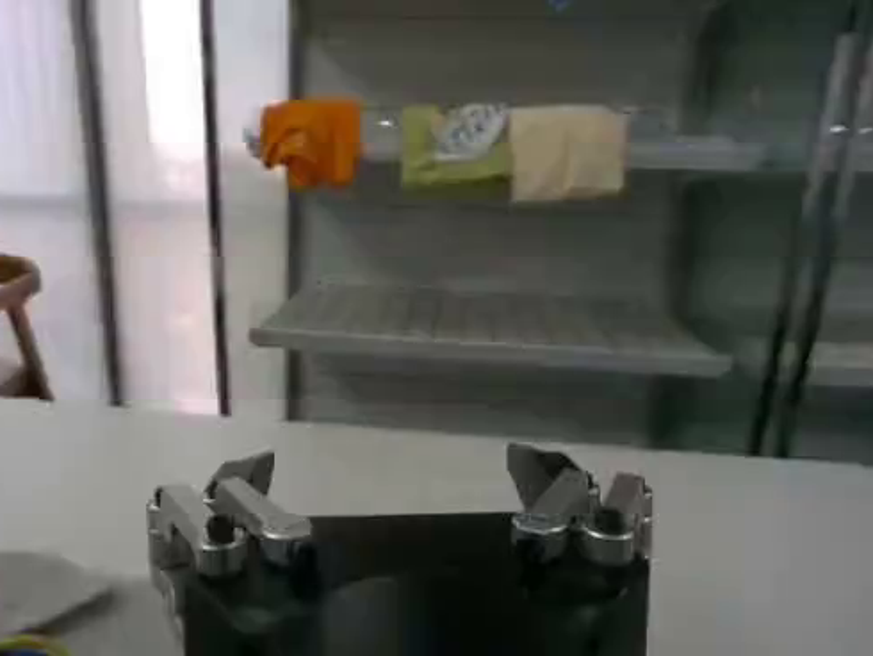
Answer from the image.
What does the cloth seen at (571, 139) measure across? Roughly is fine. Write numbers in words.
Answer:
nineteen centimetres
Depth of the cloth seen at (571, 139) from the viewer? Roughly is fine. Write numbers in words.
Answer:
one hundred one centimetres
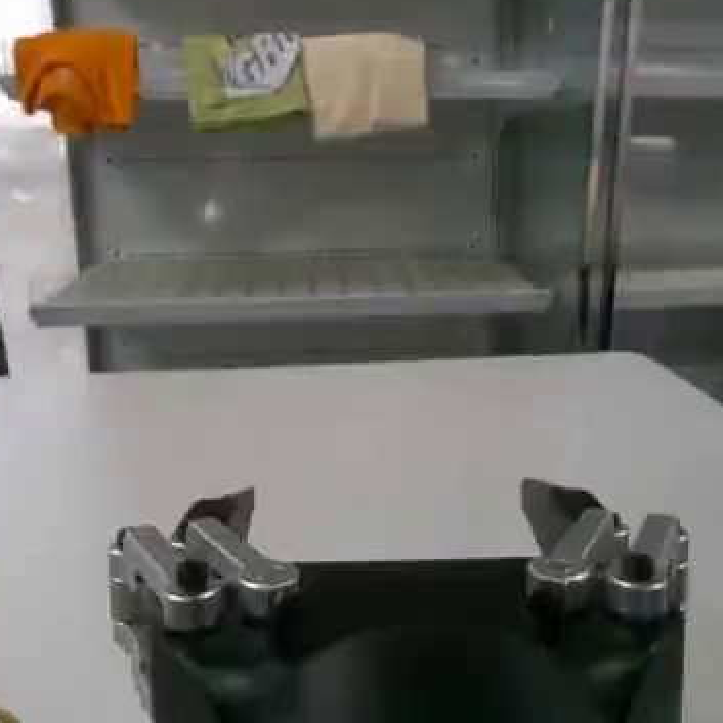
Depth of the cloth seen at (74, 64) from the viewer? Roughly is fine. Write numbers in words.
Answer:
one hundred three centimetres
